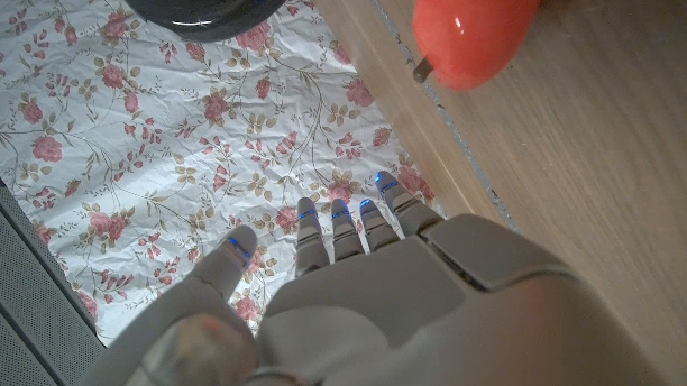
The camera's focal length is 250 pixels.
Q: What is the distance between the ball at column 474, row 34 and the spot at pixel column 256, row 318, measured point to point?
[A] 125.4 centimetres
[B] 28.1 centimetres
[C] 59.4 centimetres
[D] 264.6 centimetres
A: [C]
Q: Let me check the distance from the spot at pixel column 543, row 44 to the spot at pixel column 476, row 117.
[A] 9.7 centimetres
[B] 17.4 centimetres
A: [A]
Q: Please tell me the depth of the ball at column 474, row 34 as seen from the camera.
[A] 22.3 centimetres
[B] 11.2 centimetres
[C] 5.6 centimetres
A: [B]
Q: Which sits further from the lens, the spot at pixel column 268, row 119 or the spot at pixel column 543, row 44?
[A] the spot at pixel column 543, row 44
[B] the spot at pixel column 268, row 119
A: [B]
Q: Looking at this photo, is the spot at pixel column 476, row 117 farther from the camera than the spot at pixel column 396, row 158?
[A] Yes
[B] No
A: [B]
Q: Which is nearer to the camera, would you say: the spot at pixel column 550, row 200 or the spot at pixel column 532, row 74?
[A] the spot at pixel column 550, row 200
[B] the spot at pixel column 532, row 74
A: [B]
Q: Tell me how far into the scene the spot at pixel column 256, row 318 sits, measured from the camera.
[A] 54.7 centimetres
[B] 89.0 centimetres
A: [A]
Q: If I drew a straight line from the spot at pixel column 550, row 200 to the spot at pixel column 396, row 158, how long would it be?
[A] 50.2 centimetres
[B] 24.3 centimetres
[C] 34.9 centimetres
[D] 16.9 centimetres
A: [C]
